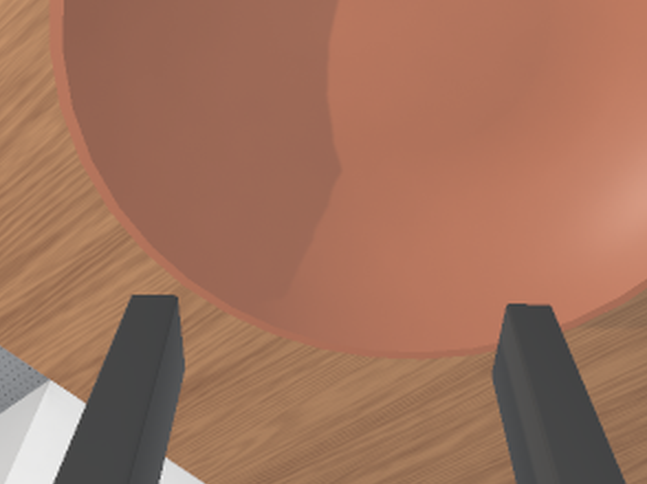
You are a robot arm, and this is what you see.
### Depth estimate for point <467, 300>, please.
23.1 cm from the camera.

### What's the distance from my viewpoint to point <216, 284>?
Its depth is about 21.7 cm.

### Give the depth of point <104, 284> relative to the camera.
Maybe 26.9 cm.

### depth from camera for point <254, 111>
Looks like 21.7 cm.

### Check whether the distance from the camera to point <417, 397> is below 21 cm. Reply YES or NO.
NO.

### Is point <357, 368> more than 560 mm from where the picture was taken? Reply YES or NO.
NO.

